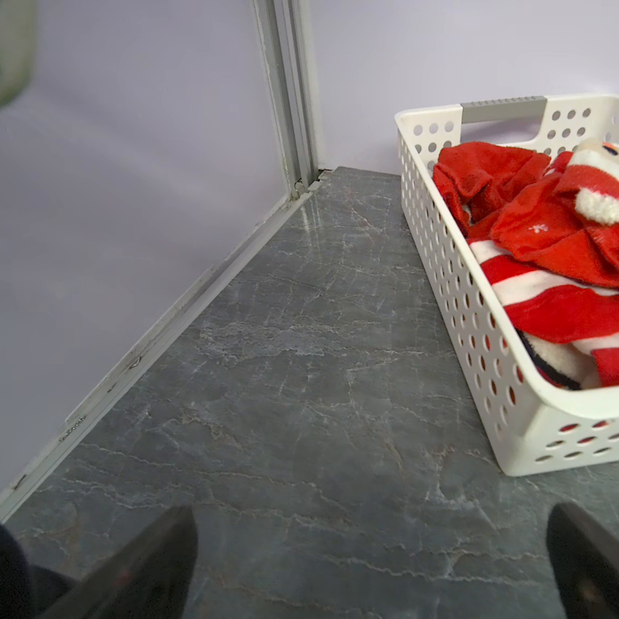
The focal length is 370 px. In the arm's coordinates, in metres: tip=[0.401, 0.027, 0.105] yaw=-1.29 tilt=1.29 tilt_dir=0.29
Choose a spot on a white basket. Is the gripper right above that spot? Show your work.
White basket: pixel (551, 429)
Going straight down, the gripper lands at: (368, 610)
Offset right in the picture: about 0.077 m
Offset up in the picture: about 0.046 m
Picture right, in the arm's axes = (cos(yaw), sin(yaw)) = (cos(-1.29), sin(-1.29)) = (0.277, -0.961)
Picture up, in the arm's axes = (-sin(yaw), cos(yaw)) = (0.961, 0.277)
Move = offset right * picture right + offset up * picture up = 0.077 * (0.277, -0.961) + 0.046 * (0.961, 0.277) = (0.066, -0.061) m
Target = tip + move = (0.401, 0.027) + (0.066, -0.061) = (0.467, -0.034) m
Distance to move = sqrt(0.066^2 + (-0.061)^2) = 0.090 m
Lined up (within 0.02 m)? 0.090 >= 0.02, so no
